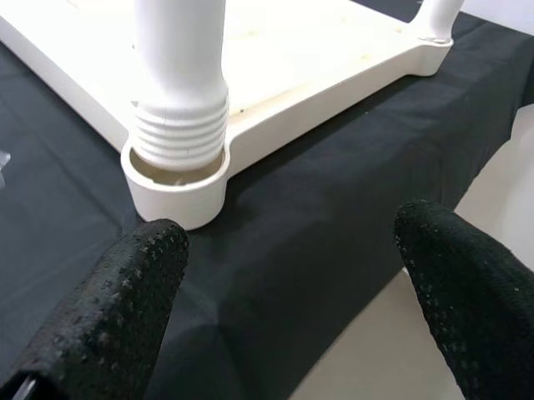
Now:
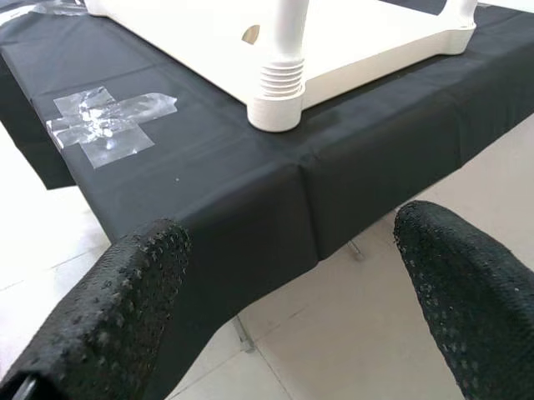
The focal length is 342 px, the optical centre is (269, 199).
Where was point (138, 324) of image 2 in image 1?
on the gripper
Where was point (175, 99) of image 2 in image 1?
[8, 157]
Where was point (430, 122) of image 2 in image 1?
[413, 190]
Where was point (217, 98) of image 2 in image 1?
[87, 150]
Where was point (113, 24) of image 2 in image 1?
out of view
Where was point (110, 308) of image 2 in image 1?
on the gripper
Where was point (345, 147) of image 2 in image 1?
[298, 257]
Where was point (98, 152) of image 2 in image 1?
out of view
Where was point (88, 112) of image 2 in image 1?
out of view
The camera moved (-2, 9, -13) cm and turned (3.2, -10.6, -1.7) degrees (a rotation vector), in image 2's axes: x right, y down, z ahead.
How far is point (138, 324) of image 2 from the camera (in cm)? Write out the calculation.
In image 1: it moves with the camera, so can't triangulate
Estimated depth ≈ 6.9 cm
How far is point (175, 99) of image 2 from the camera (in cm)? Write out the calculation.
In image 1: (8, 157)
Lens distortion: small
Without the rotation = (8, 157) rotated by (-3.2, 10.6, 1.7) degrees = (99, 174)
Parallax in x = 99 - 175 = -76 px
Pixels from centre = 99 - 269 = -170 px
Depth = (focal length * move right - pixels from centre * move ahead) / parallax = (342 * (-2) - (-170) * (-13)) / (-76) = (-684 - 2210) / (-76) = -2894 / (-76) = 38.1 cm
